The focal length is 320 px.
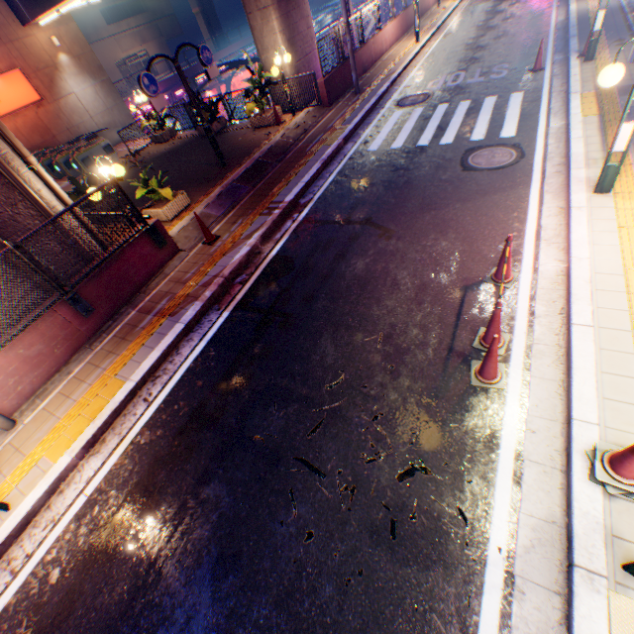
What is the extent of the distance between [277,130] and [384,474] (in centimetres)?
1337

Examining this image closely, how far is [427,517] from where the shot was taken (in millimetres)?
3387

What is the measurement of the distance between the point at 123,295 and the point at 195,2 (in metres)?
55.0

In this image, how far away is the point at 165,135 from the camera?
1648 cm

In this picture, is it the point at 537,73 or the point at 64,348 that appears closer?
the point at 64,348

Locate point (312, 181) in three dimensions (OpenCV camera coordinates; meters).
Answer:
(-0.13, -4.09, 9.58)

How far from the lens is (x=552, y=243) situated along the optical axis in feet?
17.9

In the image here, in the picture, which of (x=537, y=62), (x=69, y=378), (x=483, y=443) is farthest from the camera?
(x=537, y=62)

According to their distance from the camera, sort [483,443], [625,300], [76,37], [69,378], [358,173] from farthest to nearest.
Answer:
[76,37] > [358,173] > [69,378] > [625,300] > [483,443]

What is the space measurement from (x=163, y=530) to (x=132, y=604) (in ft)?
2.34

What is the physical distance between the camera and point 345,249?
696 centimetres

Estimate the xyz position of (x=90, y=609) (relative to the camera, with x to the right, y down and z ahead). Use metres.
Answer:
(-2.61, 3.38, 3.66)

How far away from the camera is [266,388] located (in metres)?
5.05

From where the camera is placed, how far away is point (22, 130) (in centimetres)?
1906

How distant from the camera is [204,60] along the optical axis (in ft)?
33.2

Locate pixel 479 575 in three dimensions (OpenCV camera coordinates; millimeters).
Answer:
(1535, 2431, 2986)

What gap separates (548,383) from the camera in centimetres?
395

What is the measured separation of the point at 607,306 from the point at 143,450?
22.8 feet

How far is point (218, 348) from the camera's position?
5965 mm

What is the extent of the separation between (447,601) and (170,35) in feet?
236

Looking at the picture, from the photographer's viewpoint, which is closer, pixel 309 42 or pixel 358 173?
pixel 358 173

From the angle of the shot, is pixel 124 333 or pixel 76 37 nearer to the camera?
pixel 124 333

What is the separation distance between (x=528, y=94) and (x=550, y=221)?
6738 mm
